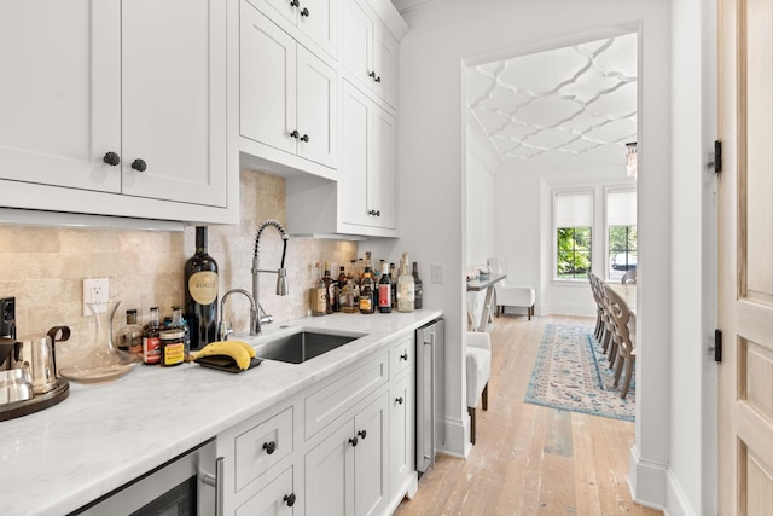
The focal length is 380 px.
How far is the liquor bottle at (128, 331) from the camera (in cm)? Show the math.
Edges: (132, 308), (130, 353)
True size ≈ 15.0 cm
Size in the image = √((132 − 130)² + (353 − 308)²) = 45 px
Distance = focal length × true size / size in the image = 380 × 15.0 / 45 = 126.7 cm
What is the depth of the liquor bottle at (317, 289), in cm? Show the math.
Edges: (318, 263), (318, 315)
True size ≈ 30.8 cm
Size in the image = 315 − 263 = 52 px
Distance = focal length × true size / size in the image = 380 × 30.8 / 52 = 225.1 cm
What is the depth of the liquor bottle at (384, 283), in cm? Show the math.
Edges: (384, 260), (385, 313)
True size ≈ 31.8 cm
Size in the image = √((385 − 384)² + (313 − 260)²) = 53 px
Distance = focal length × true size / size in the image = 380 × 31.8 / 53 = 228.0 cm
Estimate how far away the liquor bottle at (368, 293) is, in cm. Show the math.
Edges: (367, 266), (367, 313)
True size ≈ 28.6 cm
Size in the image = 313 − 266 = 47 px
Distance = focal length × true size / size in the image = 380 × 28.6 / 47 = 231.2 cm
